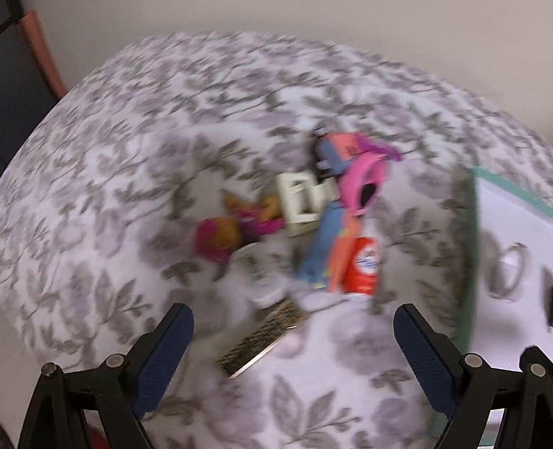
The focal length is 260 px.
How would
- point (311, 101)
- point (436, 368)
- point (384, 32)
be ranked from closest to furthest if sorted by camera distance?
point (436, 368) → point (311, 101) → point (384, 32)

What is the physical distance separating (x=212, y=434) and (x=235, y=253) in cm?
16.7

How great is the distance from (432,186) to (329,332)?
0.666 ft

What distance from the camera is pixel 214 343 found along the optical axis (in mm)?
202

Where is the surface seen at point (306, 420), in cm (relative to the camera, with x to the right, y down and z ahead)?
(2.2, 15.8, 16.8)

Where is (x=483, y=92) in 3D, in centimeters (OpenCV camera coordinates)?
(40.5, -27.2, 35.2)

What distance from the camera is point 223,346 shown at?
0.657 ft

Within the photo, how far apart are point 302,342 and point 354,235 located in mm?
103

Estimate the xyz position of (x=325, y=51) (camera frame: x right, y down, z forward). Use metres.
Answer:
(0.086, -0.326, 0.410)

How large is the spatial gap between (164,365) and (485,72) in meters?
0.61

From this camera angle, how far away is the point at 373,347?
19.3 cm

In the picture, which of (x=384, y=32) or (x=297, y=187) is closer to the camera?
(x=297, y=187)

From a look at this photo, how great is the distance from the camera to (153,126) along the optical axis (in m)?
0.33

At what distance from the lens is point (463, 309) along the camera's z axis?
190 millimetres

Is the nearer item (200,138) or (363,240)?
(363,240)

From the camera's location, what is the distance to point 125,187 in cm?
28.4

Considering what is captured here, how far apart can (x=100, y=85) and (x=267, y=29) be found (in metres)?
0.40

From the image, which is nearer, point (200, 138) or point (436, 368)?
point (436, 368)

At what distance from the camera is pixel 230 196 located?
267 mm

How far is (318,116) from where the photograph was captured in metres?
0.31

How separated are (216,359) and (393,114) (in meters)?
0.36

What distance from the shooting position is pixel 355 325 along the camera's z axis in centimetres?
20.4

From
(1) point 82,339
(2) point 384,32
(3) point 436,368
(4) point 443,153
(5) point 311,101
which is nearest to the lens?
(3) point 436,368
